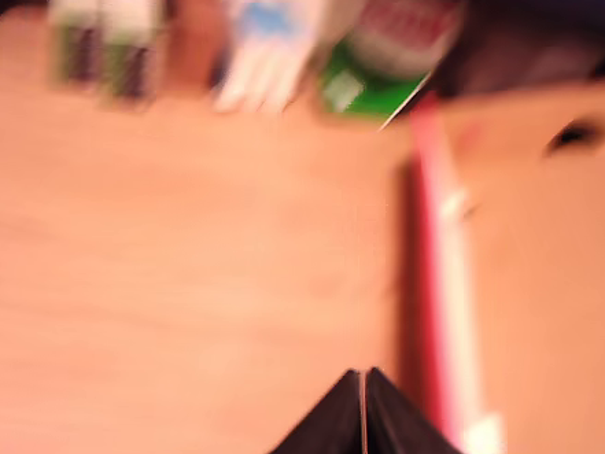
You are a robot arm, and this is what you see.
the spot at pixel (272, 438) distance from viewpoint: 26.6 cm
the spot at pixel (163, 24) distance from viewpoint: 48.3 cm
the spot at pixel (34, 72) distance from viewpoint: 48.0 cm
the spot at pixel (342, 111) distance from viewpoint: 54.2 cm
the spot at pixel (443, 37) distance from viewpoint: 51.8 cm
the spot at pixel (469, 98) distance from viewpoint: 61.4 cm
